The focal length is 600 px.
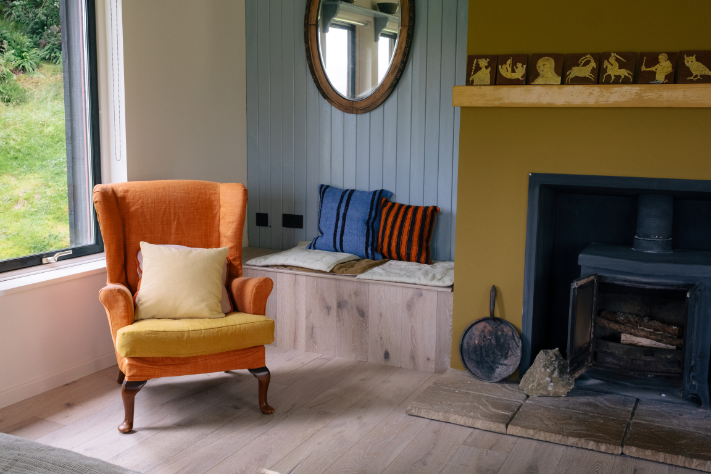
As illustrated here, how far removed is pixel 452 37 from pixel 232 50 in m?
1.41

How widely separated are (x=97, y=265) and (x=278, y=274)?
0.92m

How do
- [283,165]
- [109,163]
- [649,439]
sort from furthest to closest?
[283,165] → [109,163] → [649,439]

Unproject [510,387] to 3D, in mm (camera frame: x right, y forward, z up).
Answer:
(695, 2689, -676)

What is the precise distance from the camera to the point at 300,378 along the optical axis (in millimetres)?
2912

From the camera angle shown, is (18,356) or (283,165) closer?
(18,356)

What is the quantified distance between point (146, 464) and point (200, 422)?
0.35 m

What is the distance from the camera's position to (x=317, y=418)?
247 centimetres

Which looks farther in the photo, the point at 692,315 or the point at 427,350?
the point at 427,350

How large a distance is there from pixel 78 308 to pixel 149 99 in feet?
3.76

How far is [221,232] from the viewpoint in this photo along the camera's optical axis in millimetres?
2939

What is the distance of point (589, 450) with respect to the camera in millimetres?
2205

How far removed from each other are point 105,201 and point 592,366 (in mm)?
2267

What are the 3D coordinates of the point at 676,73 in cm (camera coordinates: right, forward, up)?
(126, 235, 64)

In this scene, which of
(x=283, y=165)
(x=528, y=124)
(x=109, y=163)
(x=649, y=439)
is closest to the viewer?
(x=649, y=439)

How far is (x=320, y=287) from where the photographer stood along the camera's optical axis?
3.21m

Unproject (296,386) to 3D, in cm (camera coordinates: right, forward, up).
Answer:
(-28, 281, -70)

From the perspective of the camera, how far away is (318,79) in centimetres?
365

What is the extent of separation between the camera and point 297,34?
3711mm

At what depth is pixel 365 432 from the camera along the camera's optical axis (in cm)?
236

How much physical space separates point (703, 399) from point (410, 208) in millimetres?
1710

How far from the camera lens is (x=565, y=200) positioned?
2881 millimetres
